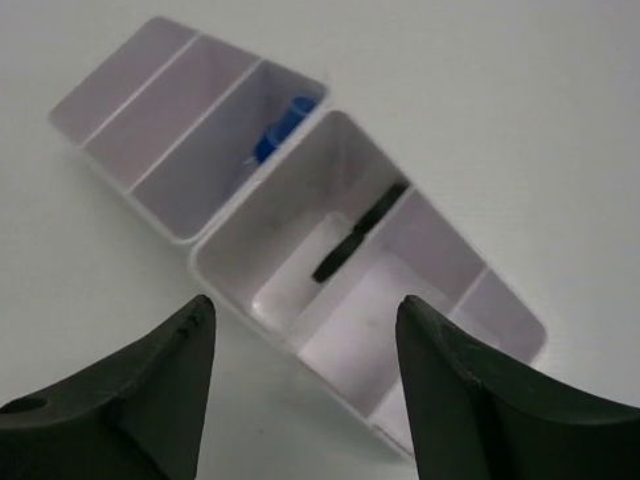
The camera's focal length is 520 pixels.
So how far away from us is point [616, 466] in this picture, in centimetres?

It's 4.9 cm away.

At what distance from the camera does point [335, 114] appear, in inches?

Depth: 8.8 in.

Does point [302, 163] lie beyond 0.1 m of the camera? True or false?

True

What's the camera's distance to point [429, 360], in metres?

It's 0.109 m away.

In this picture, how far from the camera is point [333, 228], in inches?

13.4 in or so.

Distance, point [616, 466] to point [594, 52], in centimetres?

~40.3 cm

